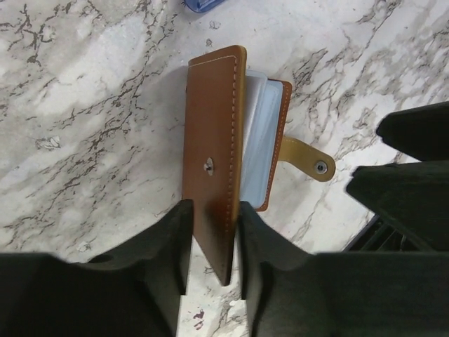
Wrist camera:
### Please find the distance between the card holder at (236, 142) and the gripper's fingertips. Reply in plain English.
The Euclidean distance from the gripper fingertips to the card holder at (236, 142) is 47 mm.

